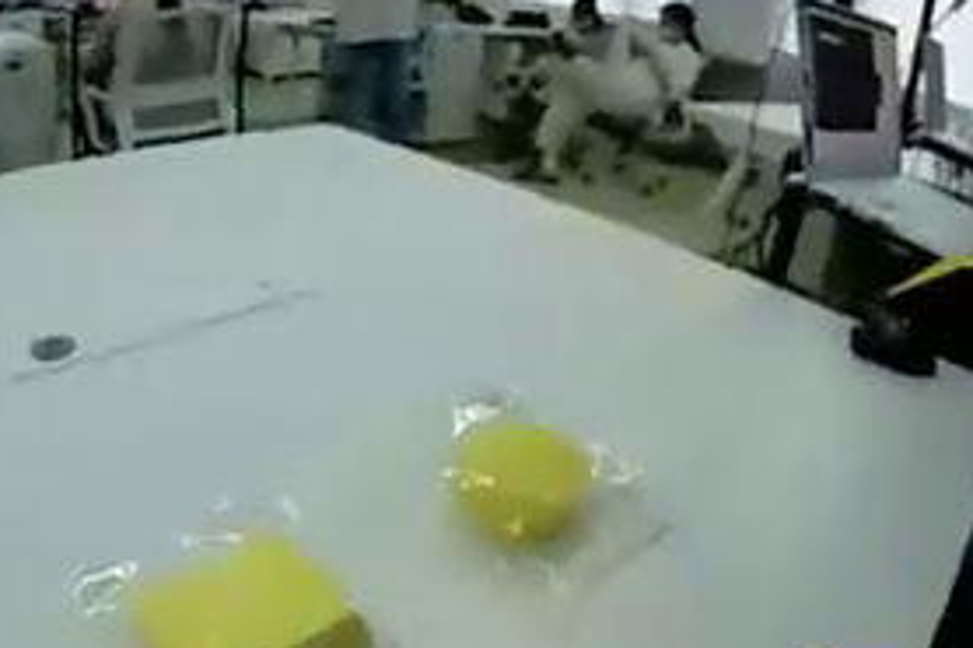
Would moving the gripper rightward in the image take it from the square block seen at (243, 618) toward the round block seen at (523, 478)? Yes.
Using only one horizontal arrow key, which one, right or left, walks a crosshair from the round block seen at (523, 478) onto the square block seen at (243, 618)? Left.
